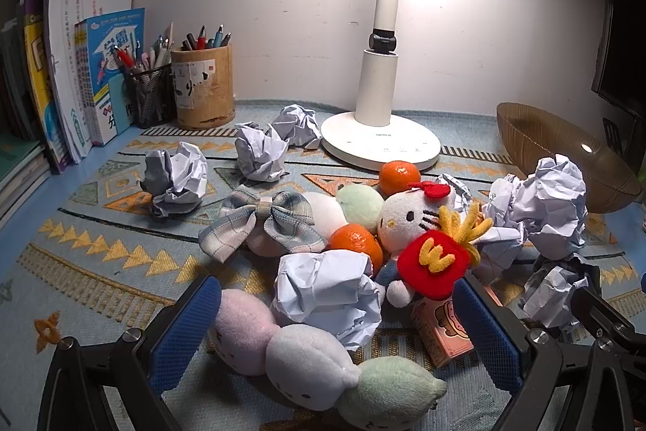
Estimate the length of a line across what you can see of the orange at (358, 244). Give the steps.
Real span ≈ 3.6 cm
Edge pixels: (334, 231), (383, 259)
Span in the image = sqrt((383 - 334)^2 + (259 - 231)^2) = 56 px
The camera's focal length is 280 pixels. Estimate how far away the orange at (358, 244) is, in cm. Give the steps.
Depth = focal length * real span / span in the image = 280 * 3.6 / 56 = 18.0 cm
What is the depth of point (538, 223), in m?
0.161
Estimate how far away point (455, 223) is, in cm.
14.6
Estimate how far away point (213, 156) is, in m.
0.311
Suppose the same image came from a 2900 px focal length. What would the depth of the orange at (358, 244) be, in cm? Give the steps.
Depth = focal length * real span / span in the image = 2900 * 3.6 / 56 = 186.4 cm
